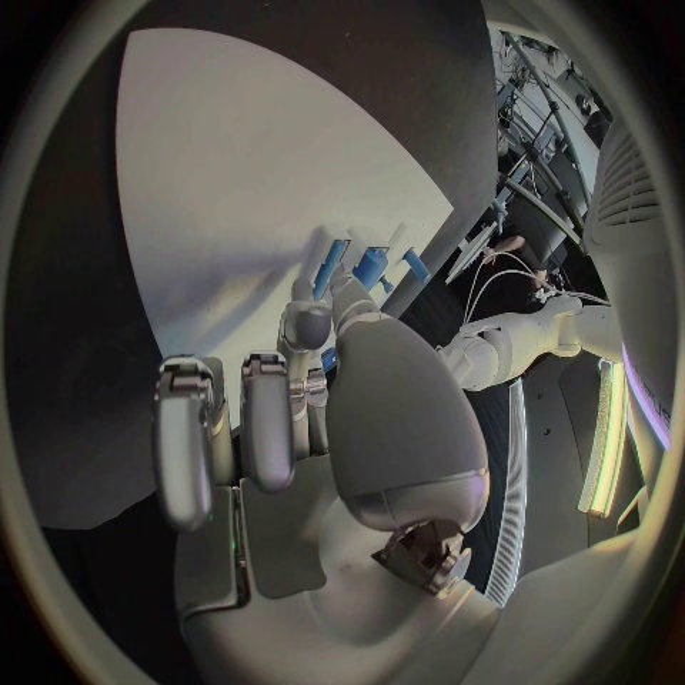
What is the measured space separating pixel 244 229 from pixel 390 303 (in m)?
0.421

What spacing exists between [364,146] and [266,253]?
78 mm

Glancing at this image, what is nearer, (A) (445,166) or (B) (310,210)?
(B) (310,210)

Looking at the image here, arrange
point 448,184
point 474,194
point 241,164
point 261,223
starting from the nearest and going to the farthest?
1. point 241,164
2. point 261,223
3. point 448,184
4. point 474,194

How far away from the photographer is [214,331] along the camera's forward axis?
0.389 feet

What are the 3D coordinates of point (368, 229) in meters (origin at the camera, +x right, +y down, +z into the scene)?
(0.028, -0.078, 0.154)

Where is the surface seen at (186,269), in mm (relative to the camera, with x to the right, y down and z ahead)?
(-75, -29, 75)

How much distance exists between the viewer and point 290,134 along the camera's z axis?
64mm

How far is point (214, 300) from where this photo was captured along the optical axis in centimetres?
10.2

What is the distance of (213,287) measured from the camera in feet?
0.311

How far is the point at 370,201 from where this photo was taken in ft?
0.424

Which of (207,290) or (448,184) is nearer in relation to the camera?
(207,290)

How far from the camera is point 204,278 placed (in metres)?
0.087

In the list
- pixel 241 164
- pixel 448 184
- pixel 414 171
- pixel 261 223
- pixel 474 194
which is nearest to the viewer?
pixel 241 164

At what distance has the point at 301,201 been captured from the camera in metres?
0.095

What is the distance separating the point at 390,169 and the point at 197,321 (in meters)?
0.156

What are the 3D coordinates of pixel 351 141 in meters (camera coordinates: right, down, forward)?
(0.008, -0.088, 0.083)

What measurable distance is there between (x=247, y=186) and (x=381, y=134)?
0.270 ft

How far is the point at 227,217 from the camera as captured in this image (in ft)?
0.242

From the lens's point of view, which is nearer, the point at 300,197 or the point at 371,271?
the point at 300,197

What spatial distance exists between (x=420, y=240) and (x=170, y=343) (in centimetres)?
30.2

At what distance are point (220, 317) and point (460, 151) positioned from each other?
0.875 ft

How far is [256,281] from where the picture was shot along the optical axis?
116mm
